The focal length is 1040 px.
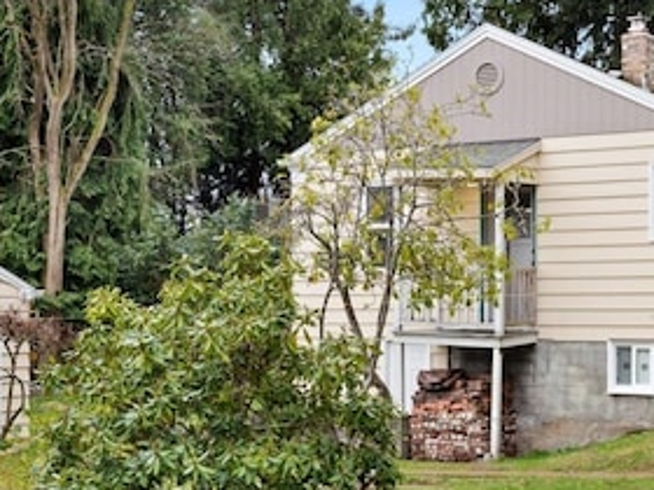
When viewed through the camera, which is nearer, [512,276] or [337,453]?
[337,453]

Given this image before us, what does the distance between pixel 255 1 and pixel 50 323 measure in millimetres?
20478

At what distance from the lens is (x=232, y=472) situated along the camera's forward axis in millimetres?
6733

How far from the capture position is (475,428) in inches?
596

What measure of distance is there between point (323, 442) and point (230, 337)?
3.11 ft

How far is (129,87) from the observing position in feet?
76.1

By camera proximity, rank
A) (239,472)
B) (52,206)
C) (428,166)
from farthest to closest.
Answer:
1. (52,206)
2. (428,166)
3. (239,472)

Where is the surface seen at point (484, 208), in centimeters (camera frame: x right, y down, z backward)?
(238, -55, -1563)

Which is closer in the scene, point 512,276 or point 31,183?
point 512,276

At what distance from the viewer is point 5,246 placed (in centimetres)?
2171

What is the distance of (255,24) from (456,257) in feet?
66.0

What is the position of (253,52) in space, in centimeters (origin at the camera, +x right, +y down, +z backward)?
(-207, -557, -3109)

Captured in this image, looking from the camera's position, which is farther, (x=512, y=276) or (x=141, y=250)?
(x=141, y=250)

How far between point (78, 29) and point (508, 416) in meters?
12.8

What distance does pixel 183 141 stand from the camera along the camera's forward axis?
2486 centimetres

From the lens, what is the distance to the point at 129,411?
7.18m

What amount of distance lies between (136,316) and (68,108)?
633 inches

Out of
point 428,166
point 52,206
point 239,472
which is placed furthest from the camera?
point 52,206

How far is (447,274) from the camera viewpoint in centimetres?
1249

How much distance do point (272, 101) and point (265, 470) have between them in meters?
23.2

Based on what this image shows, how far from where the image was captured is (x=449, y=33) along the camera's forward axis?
31.5 m

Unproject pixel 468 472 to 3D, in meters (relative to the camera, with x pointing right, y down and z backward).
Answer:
(1.83, 2.96, -13.31)

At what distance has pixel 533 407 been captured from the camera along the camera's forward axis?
50.3ft
